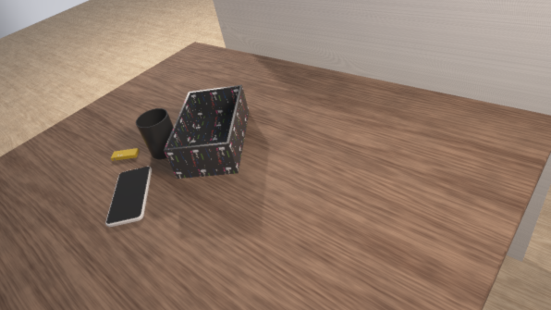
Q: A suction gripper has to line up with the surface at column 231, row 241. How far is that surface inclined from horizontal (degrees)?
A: 0
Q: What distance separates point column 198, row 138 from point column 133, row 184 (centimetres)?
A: 17.8
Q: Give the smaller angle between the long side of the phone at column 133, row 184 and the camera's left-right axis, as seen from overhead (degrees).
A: 82
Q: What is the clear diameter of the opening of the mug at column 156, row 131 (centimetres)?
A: 6.8
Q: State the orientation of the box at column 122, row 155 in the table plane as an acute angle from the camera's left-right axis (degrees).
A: 0
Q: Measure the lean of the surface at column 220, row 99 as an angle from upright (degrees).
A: 0
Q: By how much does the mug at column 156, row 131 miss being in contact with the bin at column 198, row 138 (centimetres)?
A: 1.9
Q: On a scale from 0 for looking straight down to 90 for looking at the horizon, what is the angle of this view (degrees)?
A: 50
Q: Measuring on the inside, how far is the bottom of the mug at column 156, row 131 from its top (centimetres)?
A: 8.6
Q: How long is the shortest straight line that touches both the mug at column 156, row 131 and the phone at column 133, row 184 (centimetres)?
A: 3.0
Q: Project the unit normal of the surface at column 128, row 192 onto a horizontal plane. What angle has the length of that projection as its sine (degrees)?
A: 0
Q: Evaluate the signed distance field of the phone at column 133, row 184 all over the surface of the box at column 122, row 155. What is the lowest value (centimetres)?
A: 4.9
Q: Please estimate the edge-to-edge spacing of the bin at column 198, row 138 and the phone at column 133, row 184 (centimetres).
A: 5.8
